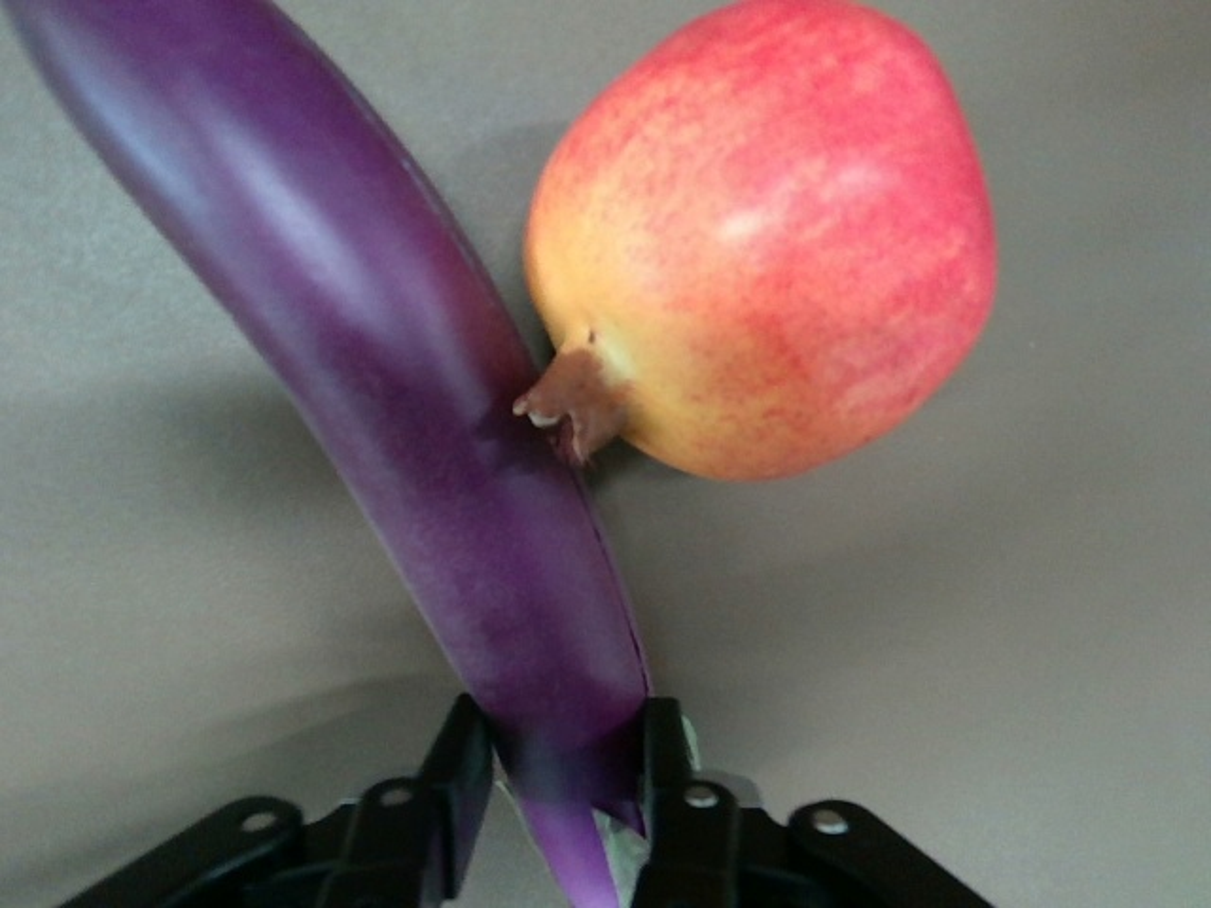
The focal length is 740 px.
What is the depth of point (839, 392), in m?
0.11
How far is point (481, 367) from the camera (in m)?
0.12
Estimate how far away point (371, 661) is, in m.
0.16
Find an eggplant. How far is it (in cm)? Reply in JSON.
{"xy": [216, 112], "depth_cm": 10.4}
